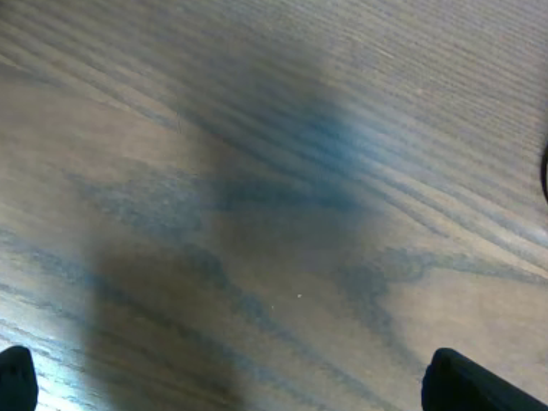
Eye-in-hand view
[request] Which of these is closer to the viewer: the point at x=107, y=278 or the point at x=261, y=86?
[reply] point at x=107, y=278
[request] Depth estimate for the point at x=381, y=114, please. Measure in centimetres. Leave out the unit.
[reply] 22.6
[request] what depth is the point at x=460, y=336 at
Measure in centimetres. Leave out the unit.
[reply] 21.3
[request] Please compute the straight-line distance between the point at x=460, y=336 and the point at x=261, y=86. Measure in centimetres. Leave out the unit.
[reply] 14.2
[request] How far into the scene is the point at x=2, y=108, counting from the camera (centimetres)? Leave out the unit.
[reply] 18.1
